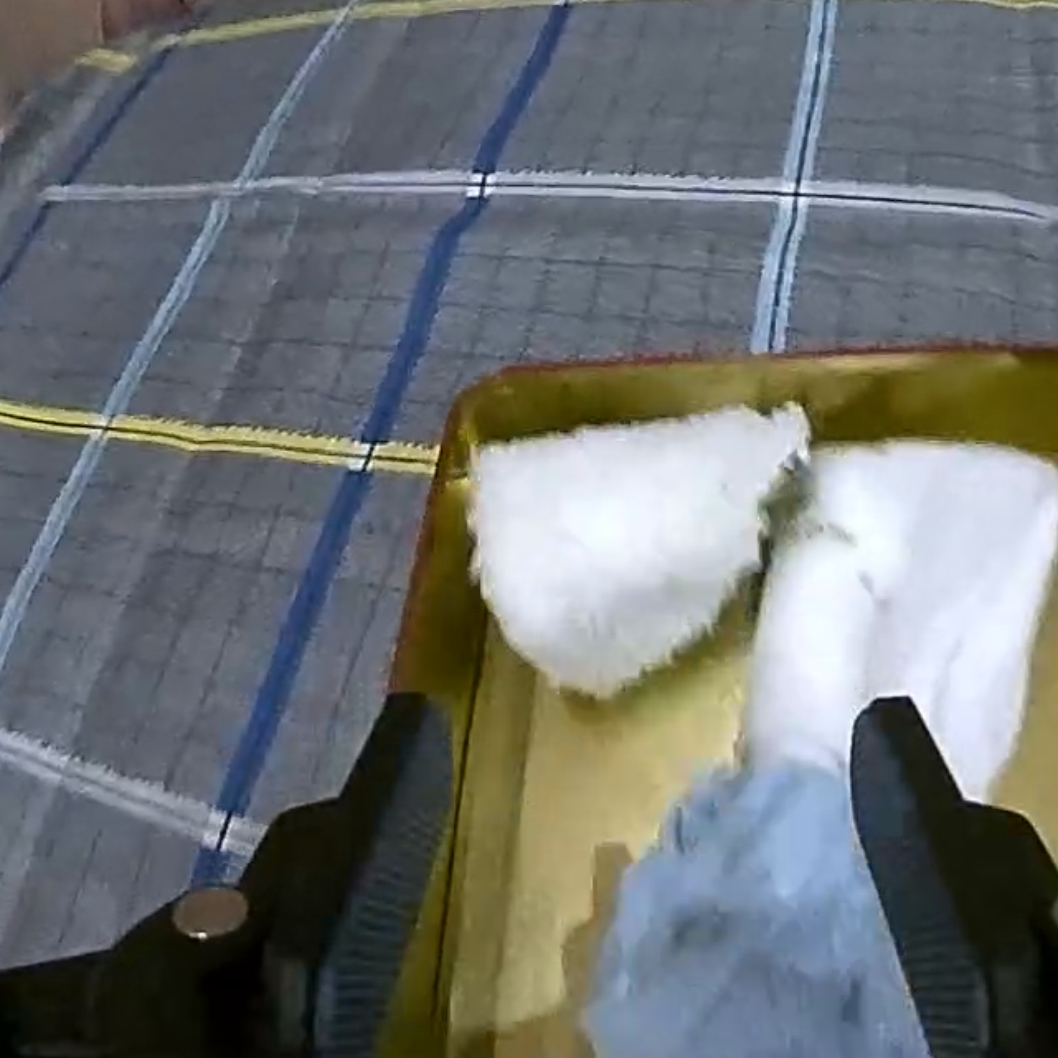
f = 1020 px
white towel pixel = (632, 543)
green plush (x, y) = green plush not found
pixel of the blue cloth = (765, 987)
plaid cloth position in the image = (665, 230)
